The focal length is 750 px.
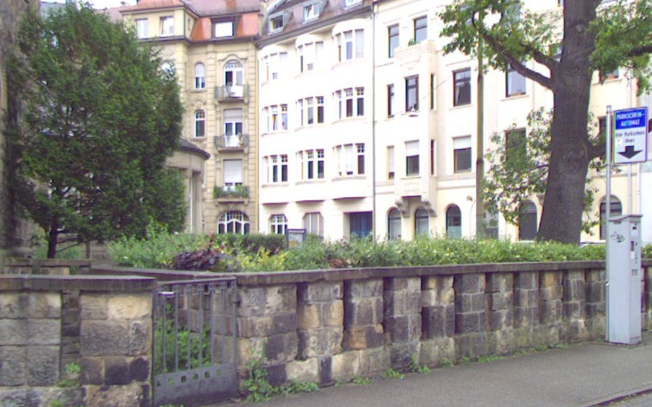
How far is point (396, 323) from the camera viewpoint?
7.93m

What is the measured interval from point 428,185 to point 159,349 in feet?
120

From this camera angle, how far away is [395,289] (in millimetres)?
7956

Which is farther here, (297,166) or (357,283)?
(297,166)

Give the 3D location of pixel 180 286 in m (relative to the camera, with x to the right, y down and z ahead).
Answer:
(-1.21, 0.67, 6.20)

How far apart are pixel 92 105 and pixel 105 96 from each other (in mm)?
468

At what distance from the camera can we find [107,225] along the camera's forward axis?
12.7m

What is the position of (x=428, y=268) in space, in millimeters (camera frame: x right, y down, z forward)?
(1124, 696, 8278)

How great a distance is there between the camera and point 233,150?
5603cm

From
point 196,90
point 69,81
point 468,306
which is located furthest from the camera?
point 196,90

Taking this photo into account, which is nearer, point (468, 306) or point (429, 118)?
point (468, 306)

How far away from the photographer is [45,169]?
39.9 feet

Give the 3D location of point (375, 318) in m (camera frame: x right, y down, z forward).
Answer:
(0.51, 1.14, 7.76)

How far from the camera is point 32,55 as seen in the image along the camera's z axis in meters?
13.1

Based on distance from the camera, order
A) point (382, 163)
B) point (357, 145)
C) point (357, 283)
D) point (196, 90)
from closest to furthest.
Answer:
point (357, 283), point (382, 163), point (357, 145), point (196, 90)

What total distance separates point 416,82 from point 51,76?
3254 centimetres

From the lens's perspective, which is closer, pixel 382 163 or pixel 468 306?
pixel 468 306

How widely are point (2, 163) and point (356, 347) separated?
25.4ft

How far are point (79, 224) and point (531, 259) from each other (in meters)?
7.19

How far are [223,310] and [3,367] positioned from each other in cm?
671

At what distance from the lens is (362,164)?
51.4m

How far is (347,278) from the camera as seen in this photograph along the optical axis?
7586mm

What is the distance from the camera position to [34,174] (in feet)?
40.5
